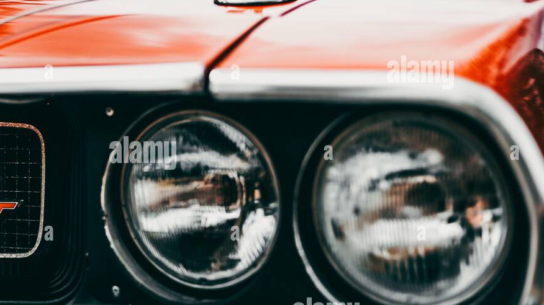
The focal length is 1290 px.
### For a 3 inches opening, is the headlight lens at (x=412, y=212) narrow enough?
No

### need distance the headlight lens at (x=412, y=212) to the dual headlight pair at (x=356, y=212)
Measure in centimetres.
4.3

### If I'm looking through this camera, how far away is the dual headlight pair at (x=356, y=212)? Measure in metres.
0.987

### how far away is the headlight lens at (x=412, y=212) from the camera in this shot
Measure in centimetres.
97.1

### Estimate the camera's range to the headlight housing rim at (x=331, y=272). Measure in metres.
1.001

